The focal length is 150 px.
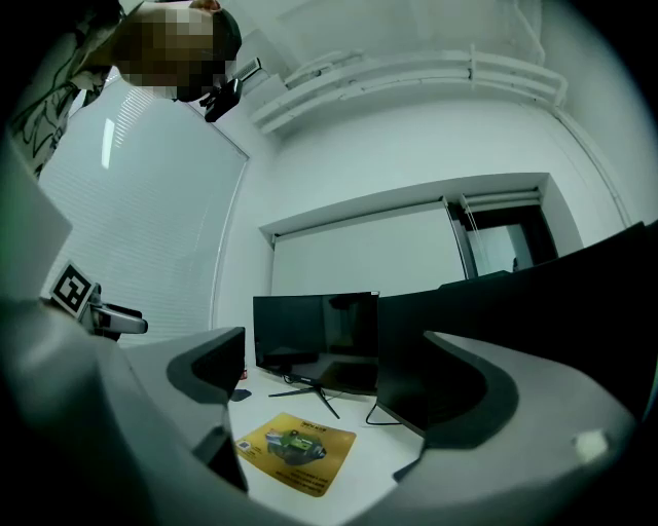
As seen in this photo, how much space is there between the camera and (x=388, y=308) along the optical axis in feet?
1.264

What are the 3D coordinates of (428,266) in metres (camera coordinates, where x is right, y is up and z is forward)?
(0.530, -0.039, 0.744)

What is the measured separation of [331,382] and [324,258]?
70.0 centimetres

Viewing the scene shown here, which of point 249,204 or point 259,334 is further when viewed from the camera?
point 249,204

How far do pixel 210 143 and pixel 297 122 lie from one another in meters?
1.168

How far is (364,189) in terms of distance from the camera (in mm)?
858

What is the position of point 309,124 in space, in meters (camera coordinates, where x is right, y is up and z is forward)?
(-0.208, 1.516, 1.422)

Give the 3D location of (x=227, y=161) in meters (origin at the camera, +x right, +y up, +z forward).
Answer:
(-0.755, 0.732, 0.932)

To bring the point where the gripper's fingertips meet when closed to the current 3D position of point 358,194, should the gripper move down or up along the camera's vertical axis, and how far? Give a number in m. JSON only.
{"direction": "up", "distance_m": 0.432}

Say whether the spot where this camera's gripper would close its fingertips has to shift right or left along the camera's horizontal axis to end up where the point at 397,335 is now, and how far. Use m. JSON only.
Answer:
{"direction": "right", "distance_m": 0.172}

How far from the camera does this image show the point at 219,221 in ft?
2.892

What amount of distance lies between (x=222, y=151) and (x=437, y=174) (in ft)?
4.729

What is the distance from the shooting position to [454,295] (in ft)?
0.712

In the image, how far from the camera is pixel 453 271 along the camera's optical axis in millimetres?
681

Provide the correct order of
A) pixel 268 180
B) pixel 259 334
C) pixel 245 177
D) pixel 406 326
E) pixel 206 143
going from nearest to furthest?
pixel 406 326 → pixel 259 334 → pixel 206 143 → pixel 245 177 → pixel 268 180

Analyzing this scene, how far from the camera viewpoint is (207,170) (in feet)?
2.580

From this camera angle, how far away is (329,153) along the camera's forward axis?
1.100 meters

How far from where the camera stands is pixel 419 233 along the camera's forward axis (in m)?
0.804

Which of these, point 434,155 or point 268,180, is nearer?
point 434,155

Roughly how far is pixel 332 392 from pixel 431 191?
1162 mm

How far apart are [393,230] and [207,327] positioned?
122.2 cm

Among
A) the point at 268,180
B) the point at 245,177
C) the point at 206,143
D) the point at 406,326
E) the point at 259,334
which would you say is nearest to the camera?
the point at 406,326

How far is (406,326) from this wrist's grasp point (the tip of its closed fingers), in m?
0.290

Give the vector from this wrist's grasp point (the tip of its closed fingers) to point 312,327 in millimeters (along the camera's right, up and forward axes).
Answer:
(-57, -212, 467)

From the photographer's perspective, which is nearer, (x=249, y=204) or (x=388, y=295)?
(x=388, y=295)

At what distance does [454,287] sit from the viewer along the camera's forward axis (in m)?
0.220

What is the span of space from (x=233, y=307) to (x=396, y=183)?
1227mm
